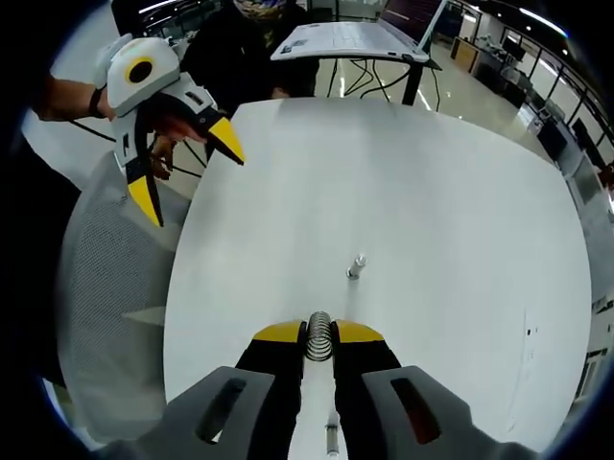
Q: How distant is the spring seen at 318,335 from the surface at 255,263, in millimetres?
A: ~157 mm
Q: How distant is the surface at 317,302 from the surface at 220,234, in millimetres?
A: ~159 mm
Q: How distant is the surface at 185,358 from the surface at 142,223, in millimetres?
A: ~205 mm
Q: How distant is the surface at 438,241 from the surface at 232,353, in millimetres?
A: ~301 mm
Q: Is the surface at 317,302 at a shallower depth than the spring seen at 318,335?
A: no
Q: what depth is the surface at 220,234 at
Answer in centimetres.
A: ~25.9 cm
